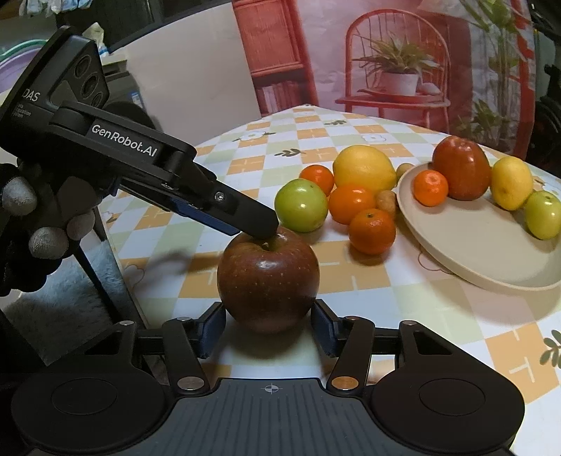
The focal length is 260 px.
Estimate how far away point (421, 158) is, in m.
0.307
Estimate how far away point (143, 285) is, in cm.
22.5
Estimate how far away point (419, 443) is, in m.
0.033
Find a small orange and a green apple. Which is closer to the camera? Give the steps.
Small orange: pixel (372, 227), depth ≈ 18.1 cm
Green apple: pixel (301, 203), depth ≈ 20.9 cm
Depths: 18.1 < 20.9
Answer: small orange
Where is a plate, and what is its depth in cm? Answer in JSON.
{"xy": [484, 242], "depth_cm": 16.9}
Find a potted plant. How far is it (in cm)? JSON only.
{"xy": [400, 62], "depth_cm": 64.9}
